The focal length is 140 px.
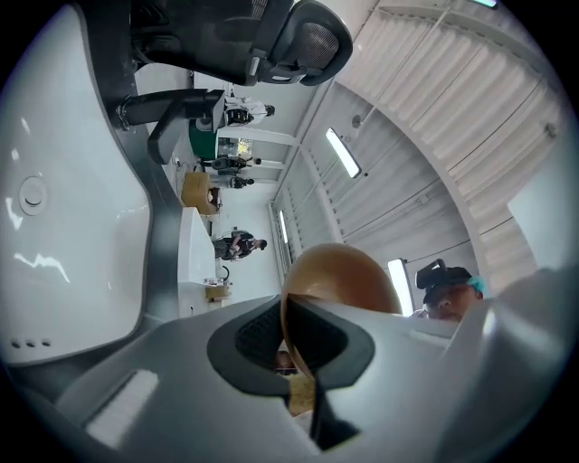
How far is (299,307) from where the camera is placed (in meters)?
0.087

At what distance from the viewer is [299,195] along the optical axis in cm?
394.3

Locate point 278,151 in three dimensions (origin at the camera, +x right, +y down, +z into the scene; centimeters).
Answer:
(-22.8, -230.6, 375.6)

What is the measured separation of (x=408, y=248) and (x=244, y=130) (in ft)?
13.070

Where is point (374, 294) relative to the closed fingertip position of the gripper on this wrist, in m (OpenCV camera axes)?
(0.086, 0.016, 0.011)

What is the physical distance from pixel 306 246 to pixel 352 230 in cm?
170.6

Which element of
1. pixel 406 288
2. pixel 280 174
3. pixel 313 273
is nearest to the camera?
pixel 313 273

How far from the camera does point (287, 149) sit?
3775 millimetres

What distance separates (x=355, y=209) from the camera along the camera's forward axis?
215.0 centimetres

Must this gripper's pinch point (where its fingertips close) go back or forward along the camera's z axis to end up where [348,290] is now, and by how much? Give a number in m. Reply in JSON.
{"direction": "forward", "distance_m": 0.023}

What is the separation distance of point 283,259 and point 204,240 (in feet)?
11.017

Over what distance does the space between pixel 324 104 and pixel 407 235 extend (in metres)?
3.189

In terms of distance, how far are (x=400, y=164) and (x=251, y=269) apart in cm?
465.9

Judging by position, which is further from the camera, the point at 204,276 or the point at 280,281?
the point at 280,281

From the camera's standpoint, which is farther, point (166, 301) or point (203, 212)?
point (203, 212)

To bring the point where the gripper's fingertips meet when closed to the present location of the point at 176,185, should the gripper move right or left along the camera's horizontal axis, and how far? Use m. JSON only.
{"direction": "left", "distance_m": 1.833}

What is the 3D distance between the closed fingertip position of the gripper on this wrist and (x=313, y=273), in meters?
0.031

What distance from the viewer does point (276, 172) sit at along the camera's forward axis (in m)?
4.389

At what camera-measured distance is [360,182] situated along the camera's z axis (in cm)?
201.6

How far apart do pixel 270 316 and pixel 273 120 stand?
3930 mm

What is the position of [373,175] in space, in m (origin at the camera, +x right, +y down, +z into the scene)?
(1.310, -0.795, 1.778)

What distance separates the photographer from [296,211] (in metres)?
4.166

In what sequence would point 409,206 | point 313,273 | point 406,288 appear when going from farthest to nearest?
point 409,206 → point 406,288 → point 313,273

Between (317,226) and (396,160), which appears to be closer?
(396,160)

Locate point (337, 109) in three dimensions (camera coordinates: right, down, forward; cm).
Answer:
(108.3, -248.0, 221.5)

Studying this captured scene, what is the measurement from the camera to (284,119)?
2.921 metres

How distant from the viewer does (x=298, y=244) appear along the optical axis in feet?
13.500
